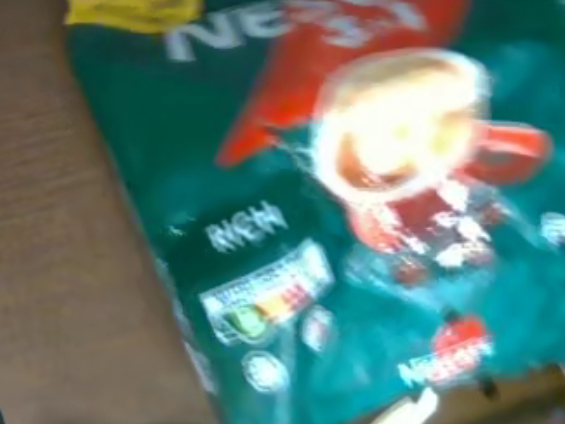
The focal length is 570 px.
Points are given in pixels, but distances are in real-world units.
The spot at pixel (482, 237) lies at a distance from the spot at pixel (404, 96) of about 5.9 centimeters.
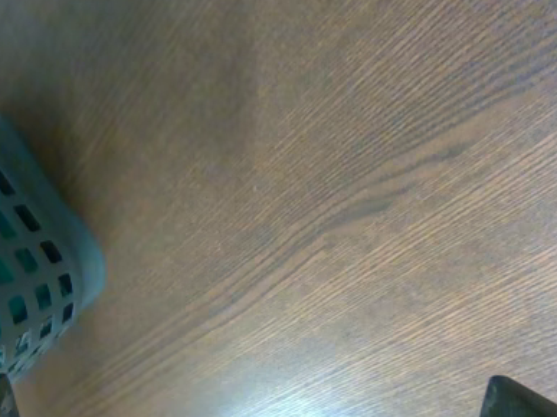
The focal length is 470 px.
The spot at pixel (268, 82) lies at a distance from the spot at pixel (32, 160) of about 23.8 centimeters.
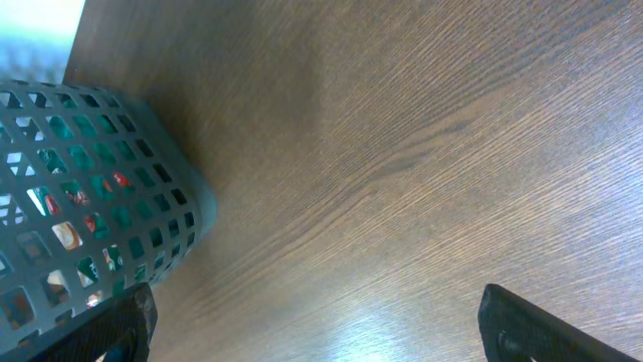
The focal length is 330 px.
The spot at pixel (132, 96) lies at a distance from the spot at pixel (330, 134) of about 29.2 centimeters.
